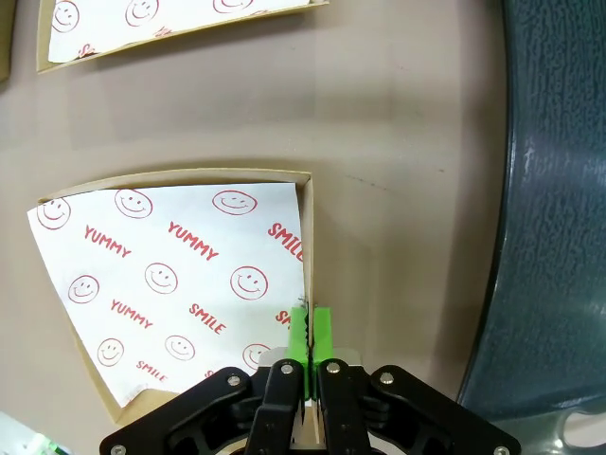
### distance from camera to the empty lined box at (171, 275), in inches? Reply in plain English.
The camera is separated from the empty lined box at (171, 275) by 6.1in.

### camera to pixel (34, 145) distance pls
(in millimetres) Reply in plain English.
In this image, the depth of pixel (34, 145) is roughly 152mm.

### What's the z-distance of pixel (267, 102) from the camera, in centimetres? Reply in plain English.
Pixel (267, 102) has a depth from the camera of 13.5cm.

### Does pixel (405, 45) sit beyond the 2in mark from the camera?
Yes.

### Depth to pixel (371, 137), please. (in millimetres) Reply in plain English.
Measured from the camera, pixel (371, 137) is 135mm away.

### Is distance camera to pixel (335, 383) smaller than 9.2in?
Yes.

